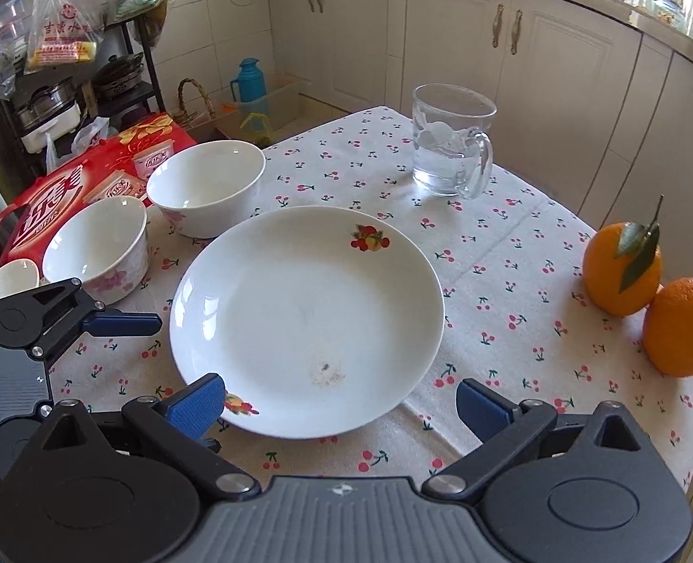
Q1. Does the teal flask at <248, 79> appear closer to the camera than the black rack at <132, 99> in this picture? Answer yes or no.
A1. No.

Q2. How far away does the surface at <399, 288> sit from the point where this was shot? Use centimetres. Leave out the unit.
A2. 25.6

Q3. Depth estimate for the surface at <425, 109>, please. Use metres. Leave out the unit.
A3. 0.286

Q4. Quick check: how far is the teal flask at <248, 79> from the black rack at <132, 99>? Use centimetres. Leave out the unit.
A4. 54.1

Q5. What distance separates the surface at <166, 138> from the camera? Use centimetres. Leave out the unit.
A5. 50.3

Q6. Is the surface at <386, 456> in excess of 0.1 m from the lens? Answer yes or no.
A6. Yes.

